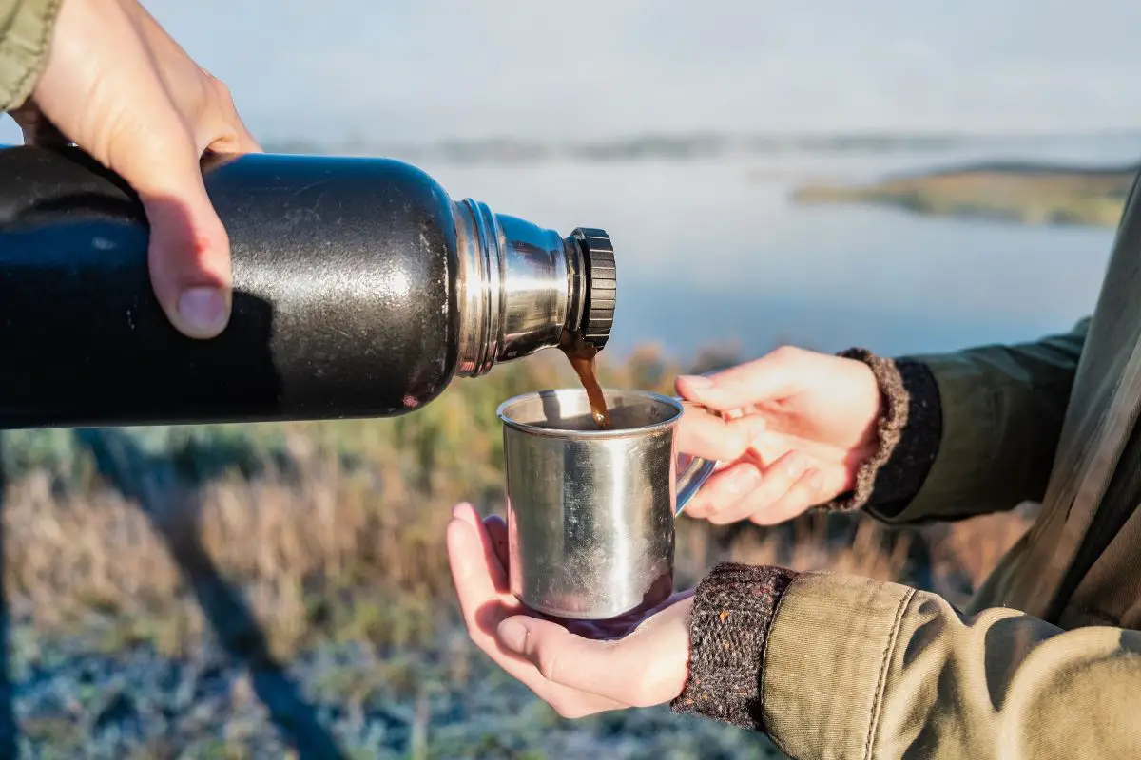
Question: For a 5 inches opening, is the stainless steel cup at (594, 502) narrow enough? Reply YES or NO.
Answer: YES.

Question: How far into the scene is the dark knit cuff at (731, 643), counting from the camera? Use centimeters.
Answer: Close to 54.4 centimeters.

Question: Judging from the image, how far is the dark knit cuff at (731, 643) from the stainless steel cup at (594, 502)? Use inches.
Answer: Straight line: 3.3 inches.

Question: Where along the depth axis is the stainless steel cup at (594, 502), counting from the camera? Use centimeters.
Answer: 58.7 centimeters, roughly.

